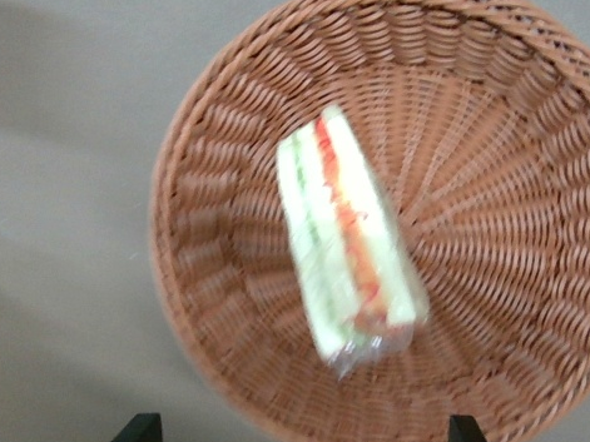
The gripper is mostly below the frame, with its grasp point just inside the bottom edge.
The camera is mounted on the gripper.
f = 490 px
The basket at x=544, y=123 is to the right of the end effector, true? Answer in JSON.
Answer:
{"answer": true}
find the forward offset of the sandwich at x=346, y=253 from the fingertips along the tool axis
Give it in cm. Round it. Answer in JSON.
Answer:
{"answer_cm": 8}
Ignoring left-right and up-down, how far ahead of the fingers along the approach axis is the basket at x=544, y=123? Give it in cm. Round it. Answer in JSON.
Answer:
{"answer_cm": 15}
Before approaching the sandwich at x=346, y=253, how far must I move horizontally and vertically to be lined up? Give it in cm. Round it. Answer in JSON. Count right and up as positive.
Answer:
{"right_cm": 1, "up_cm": 5}
